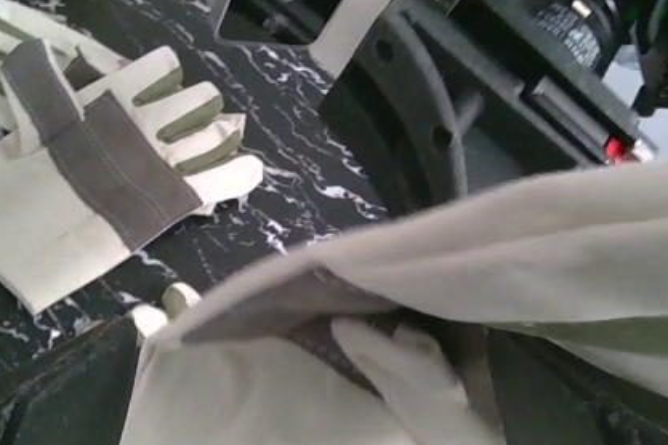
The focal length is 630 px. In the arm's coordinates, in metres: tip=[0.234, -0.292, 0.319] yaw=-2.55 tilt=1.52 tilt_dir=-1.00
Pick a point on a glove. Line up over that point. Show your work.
Glove: pixel (96, 173)
Going straight down, the gripper lands at: (292, 353)
Error right in the picture ≈ -0.056 m
Error up in the picture ≈ 0.276 m
Picture right, in the arm's axes = (cos(yaw), sin(yaw)) = (cos(-2.55), sin(-2.55)) = (-0.830, -0.558)
Picture up, in the arm's axes = (-sin(yaw), cos(yaw)) = (0.558, -0.830)
Move = error right * picture right + error up * picture up = -0.056 * (-0.830, -0.558) + 0.276 * (0.558, -0.830) = (0.200, -0.198) m
Goal = tip + move = (0.234, -0.292) + (0.200, -0.198) = (0.434, -0.490) m
Distance to move = sqrt(0.200^2 + (-0.198)^2) = 0.281 m
Lined up to begin with (within 0.02 m)? 0.281 >= 0.02, so no
